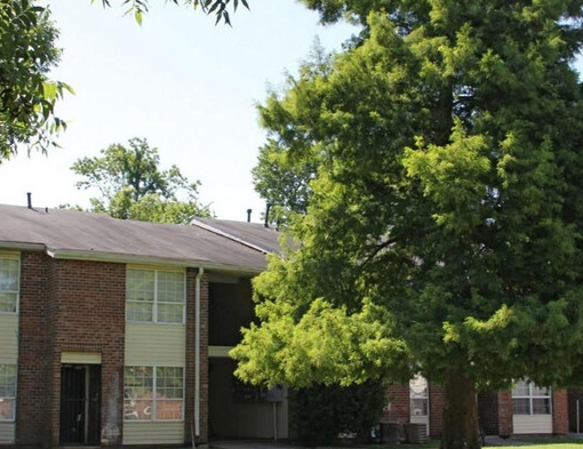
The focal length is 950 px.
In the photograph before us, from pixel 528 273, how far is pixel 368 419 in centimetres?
1115

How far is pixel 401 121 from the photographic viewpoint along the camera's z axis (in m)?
17.9

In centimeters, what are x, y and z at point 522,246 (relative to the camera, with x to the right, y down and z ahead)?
(410, 38, 1682)

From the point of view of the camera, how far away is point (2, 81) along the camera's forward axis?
8072 mm

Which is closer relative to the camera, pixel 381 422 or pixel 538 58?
pixel 538 58

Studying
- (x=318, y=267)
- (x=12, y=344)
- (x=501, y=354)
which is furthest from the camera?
(x=12, y=344)

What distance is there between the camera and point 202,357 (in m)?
26.8

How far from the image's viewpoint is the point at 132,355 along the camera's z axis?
25849 mm

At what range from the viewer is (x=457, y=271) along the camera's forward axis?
1706 cm

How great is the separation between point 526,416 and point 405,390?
514 centimetres

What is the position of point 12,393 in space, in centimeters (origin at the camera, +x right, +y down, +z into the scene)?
(-732, 443, 2465)

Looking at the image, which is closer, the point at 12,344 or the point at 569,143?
the point at 569,143

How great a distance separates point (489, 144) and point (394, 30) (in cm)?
355

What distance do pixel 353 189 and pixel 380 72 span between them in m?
2.38

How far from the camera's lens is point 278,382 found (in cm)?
1879

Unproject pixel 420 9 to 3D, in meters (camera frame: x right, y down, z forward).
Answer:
(2.54, -4.25, 18.73)

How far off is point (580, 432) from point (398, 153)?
20158 mm

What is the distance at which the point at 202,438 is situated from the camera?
86.1 feet

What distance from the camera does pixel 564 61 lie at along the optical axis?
18911 mm

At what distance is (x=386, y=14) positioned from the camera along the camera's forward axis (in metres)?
19.4

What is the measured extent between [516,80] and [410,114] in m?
2.11

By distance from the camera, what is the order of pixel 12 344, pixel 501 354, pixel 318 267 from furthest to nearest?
pixel 12 344
pixel 318 267
pixel 501 354

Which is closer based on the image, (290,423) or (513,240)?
(513,240)
